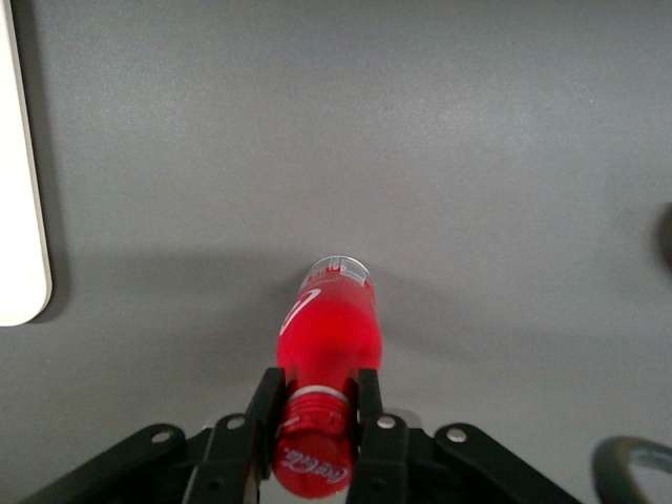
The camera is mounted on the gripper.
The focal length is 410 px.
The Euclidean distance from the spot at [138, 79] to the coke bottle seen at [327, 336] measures 22.5cm.
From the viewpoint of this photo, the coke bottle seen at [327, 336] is 16.0cm away.
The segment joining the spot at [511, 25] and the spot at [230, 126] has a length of 19.7cm.
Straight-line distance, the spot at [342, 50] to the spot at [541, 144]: 14.8cm.
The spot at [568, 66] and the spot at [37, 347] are 42.9cm apart.
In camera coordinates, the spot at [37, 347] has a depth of 30.2cm.
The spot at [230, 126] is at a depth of 27.3cm.
